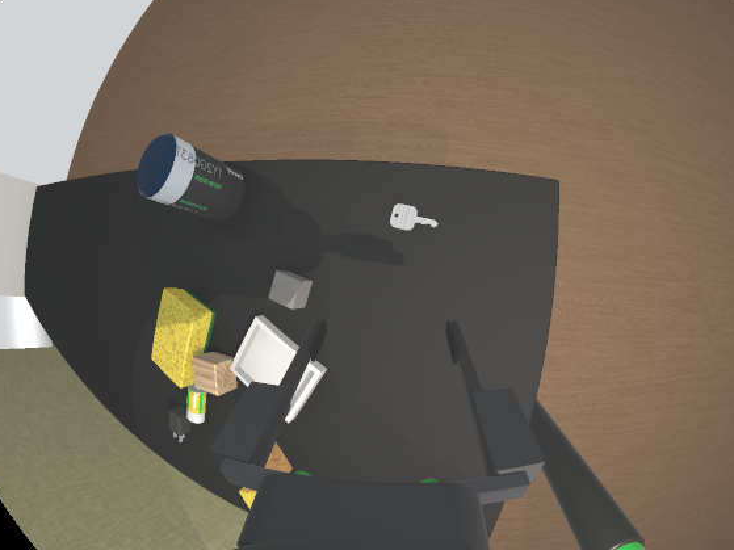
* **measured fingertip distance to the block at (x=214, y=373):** 23.0 centimetres.
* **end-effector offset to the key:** 1.4 centimetres right, 4.4 centimetres up and 12.8 centimetres forward.
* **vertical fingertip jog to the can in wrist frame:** 9.3 centimetres up.
